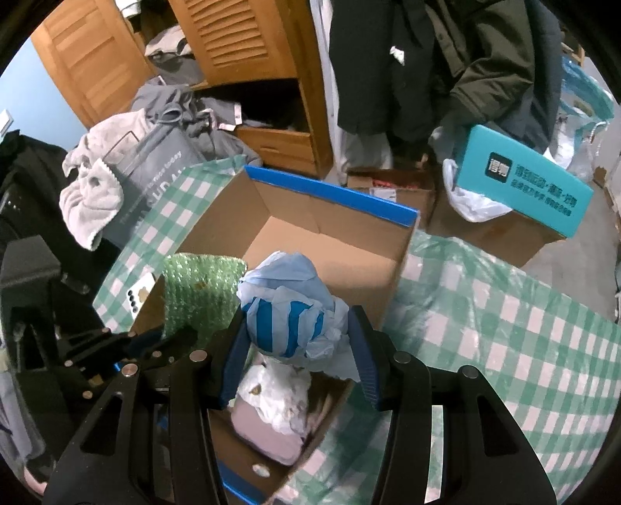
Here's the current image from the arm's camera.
Query: Please tell me the depth of the spot at (500, 281) as seen from the camera. In mm, please. Tell me briefly.
Result: Around 240 mm.
Query: Please tell me the depth of the spot at (339, 260) as seen from the camera. In mm, please. Tell me briefly.
Result: Around 323 mm.
Query: Please tell me the depth of the spot at (299, 347) as seen from the camera. In mm, please. Tell me briefly.
Result: Around 109 mm.
Query: Please tell me the depth of the spot at (218, 326) as seen from the camera. In mm, please. Tell me briefly.
Result: Around 186 mm.
